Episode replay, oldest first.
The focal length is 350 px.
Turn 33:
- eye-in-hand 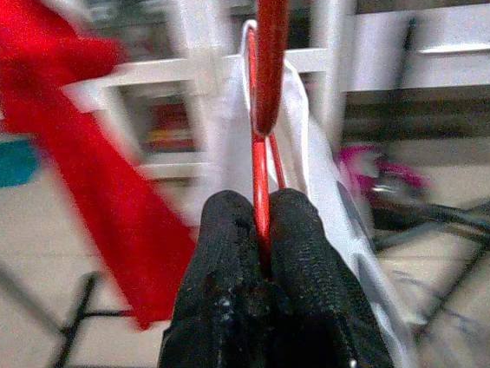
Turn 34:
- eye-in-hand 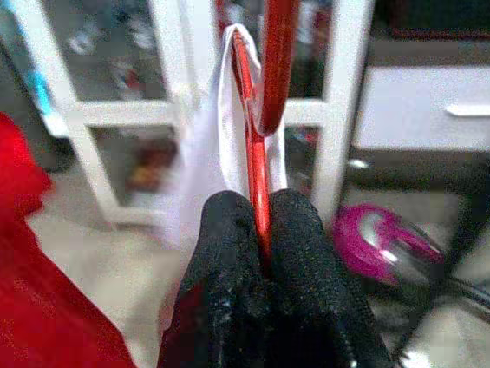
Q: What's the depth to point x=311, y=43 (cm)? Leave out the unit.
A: 69.7
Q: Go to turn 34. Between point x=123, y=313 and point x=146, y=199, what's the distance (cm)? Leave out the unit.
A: 31.2
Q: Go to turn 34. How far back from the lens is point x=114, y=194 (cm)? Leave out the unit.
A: 98.9
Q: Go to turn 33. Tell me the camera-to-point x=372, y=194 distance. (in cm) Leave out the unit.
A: 89.9
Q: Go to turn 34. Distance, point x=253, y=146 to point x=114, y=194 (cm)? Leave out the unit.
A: 96.7
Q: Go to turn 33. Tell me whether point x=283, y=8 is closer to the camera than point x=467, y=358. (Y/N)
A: Y
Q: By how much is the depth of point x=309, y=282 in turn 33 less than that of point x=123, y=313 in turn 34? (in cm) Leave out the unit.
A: 81.6
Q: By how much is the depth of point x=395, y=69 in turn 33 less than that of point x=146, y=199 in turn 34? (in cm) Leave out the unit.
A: 20.6
